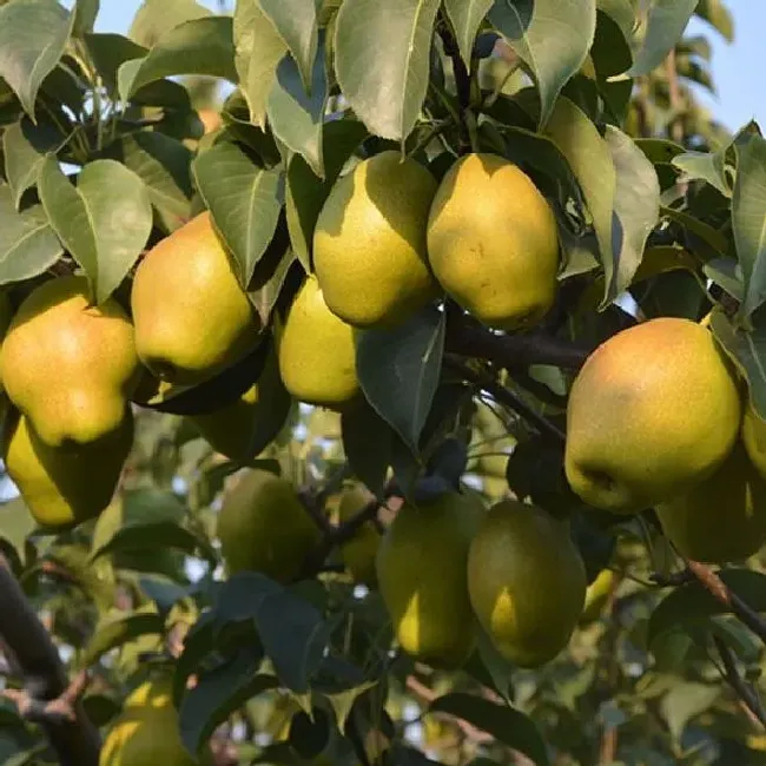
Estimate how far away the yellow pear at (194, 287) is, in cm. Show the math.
Edges: (156, 244), (216, 375)
True size ≈ 6.6 cm
Size in the image = sqrt((216 - 156)^2 + (375 - 244)^2) = 144 px
Focal length ≈ 3660 px
Depth = focal length * true size / size in the image = 3660 * 6.6 / 144 = 167.8 cm
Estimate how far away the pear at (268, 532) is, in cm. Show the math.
Edges: (270, 472), (270, 577)
True size ≈ 5.9 cm
Size in the image = 577 - 472 = 105 px
Depth = focal length * true size / size in the image = 3660 * 5.9 / 105 = 205.7 cm
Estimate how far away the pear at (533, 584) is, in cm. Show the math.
Edges: (526, 503), (526, 667)
True size ≈ 8.0 cm
Size in the image = 667 - 503 = 164 px
Depth = focal length * true size / size in the image = 3660 * 8.0 / 164 = 178.5 cm
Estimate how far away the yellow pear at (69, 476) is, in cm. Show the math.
Edges: (6, 448), (131, 448)
True size ≈ 6.1 cm
Size in the image = 131 - 6 = 125 px
Depth = focal length * true size / size in the image = 3660 * 6.1 / 125 = 178.6 cm
